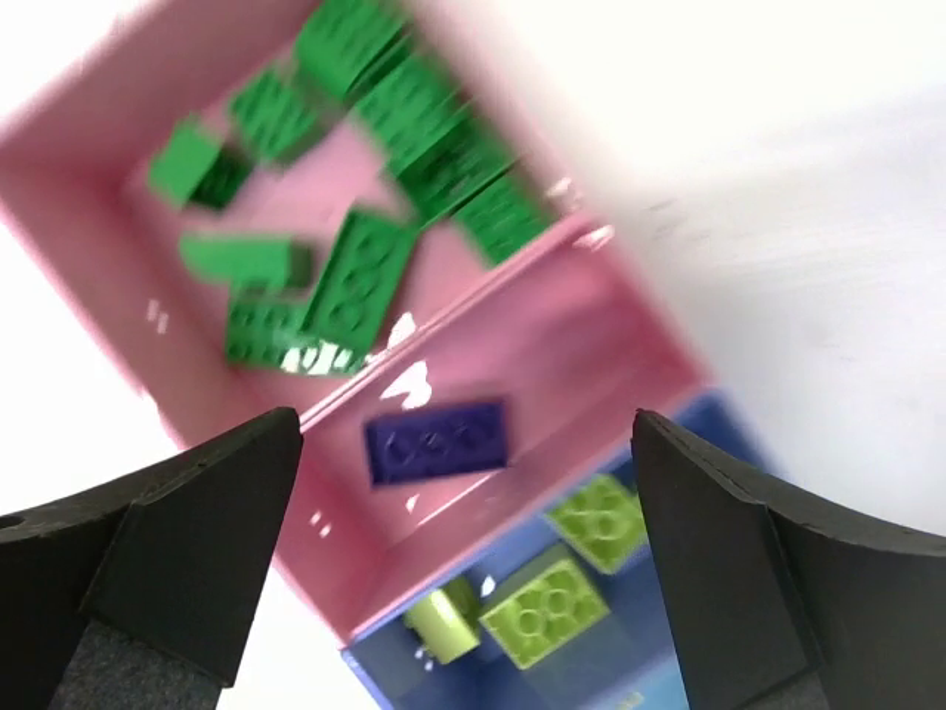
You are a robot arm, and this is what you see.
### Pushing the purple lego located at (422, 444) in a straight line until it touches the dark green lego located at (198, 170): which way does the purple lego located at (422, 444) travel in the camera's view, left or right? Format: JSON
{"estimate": "left"}

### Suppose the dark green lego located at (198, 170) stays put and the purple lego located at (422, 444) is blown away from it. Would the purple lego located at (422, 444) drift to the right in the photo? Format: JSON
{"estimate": "yes"}

